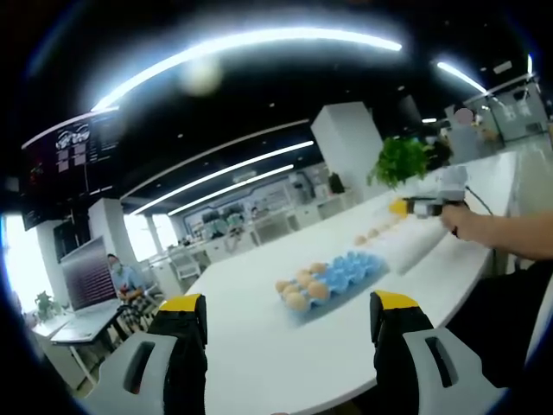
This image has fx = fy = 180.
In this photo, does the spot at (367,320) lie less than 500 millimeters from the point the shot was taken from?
yes
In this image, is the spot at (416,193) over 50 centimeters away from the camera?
yes
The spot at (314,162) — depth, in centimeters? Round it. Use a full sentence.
The spot at (314,162) is at a depth of 538 centimeters.
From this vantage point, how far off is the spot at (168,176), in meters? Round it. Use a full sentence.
Measured from the camera, the spot at (168,176) is 3.93 meters away.
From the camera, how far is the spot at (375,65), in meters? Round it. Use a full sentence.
The camera is separated from the spot at (375,65) by 2.50 meters.
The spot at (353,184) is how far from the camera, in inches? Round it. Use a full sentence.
The depth of the spot at (353,184) is 140 inches.
